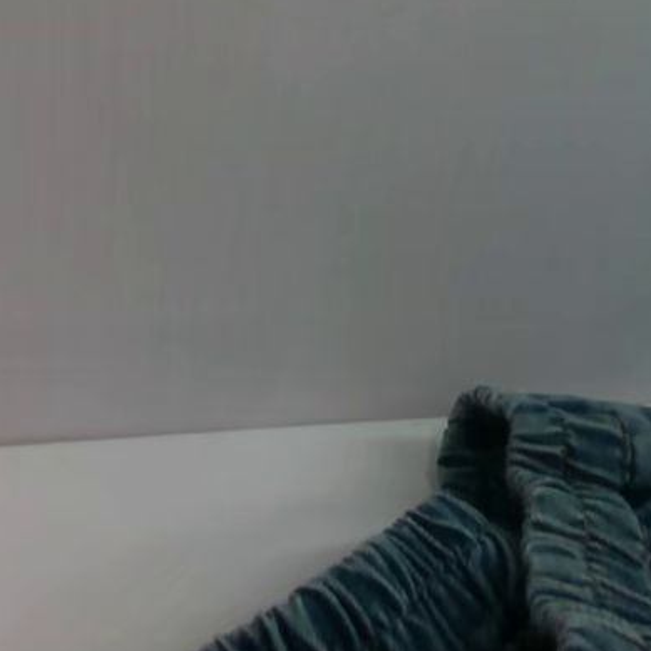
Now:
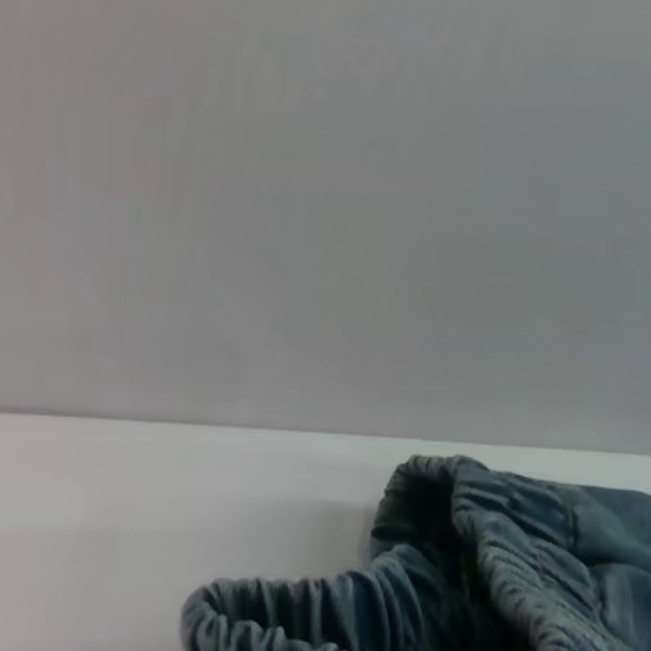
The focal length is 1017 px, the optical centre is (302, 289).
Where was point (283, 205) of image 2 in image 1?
[175, 199]
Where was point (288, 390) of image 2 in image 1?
[219, 398]
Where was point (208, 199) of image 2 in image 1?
[88, 204]
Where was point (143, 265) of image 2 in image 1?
[29, 284]
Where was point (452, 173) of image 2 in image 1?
[358, 141]
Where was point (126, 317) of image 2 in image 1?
[22, 343]
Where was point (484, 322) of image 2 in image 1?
[422, 297]
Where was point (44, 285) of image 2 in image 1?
out of view
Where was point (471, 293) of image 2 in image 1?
[402, 269]
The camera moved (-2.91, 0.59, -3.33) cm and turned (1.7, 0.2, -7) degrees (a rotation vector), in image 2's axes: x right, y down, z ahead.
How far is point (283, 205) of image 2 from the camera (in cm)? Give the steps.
Match in image 1: (175, 199)
Lens distortion: small
With the camera's turn undone = (175, 199) rotated by (-1.7, -0.2, 7) degrees = (182, 214)
Shift in x = 182 − 283 = -101 px
Pixels from centre = 182 − 302 = -120 px
Depth = (focal length × move right − pixels from centre × move ahead) ÷ shift = (1017 × (-2.91) − (-120) × (-3.33)) ÷ (-101) = (-2959.47 − 399.6) ÷ (-101) = -3359.07 ÷ (-101) = 33.3 cm
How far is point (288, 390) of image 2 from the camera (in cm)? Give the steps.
Match in image 1: (219, 398)
Lens distortion: small
With the camera's turn undone = (219, 398) rotated by (-1.7, -0.2, 7) degrees = (201, 417)
Shift in x = 201 − 288 = -87 px
Pixels from centre = 201 − 302 = -101 px
Depth = (focal length × move right − pixels from centre × move ahead) ÷ shift = (1017 × (-2.91) − (-101) × (-3.33)) ÷ (-87) = (-2959.47 − 336.33) ÷ (-87) = -3295.8 ÷ (-87) = 37.9 cm
